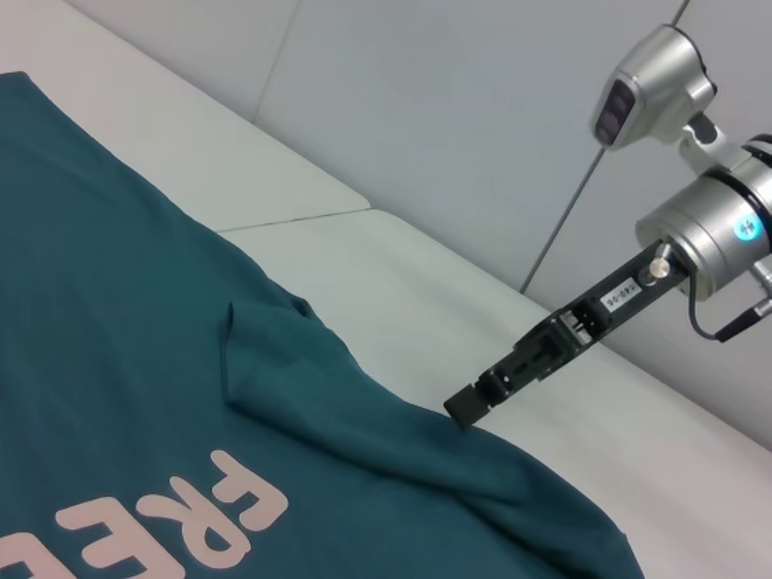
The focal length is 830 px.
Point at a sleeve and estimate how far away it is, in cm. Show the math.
Location: (293, 377)
Endpoints: (227, 336), (624, 537)
Span in pixels = sqrt((624 - 227)^2 + (537 - 336)^2) = 445 px
Physical span ≈ 25.6 cm
Distance from the camera = focal length * physical span / span in pixels = 830 * 25.6 / 445 = 47.7 cm
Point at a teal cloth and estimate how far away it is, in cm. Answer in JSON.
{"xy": [92, 346], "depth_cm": 45.6}
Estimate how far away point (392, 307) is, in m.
0.682
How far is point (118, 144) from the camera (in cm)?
74.9
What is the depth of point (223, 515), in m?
0.383
